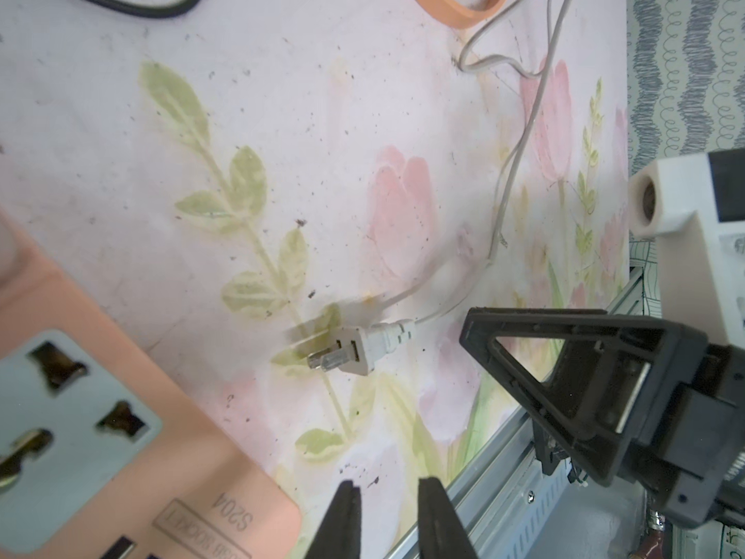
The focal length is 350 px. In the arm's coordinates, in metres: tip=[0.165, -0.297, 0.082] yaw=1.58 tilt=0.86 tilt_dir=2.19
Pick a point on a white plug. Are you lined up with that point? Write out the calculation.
White plug: pixel (360, 345)
Going straight down, the gripper lands at: (276, 429)
Error right in the picture ≈ 0.023 m
Error up in the picture ≈ 0.034 m
Picture right, in the arm's axes = (cos(yaw), sin(yaw)) = (cos(1.58), sin(1.58)) = (-0.009, 1.000)
Picture up, in the arm's axes = (-sin(yaw), cos(yaw)) = (-1.000, -0.009)
Move = error right · picture right + error up · picture up = 0.023 · (-0.009, 1.000) + 0.034 · (-1.000, -0.009) = (-0.034, 0.023) m
New position = tip + move = (0.165, -0.297) + (-0.034, 0.023) = (0.131, -0.274) m
Length of the move = √((-0.034)² + 0.023²) = 0.041 m
Lined up (within 0.02 m)? 0.041 ≥ 0.02, so no
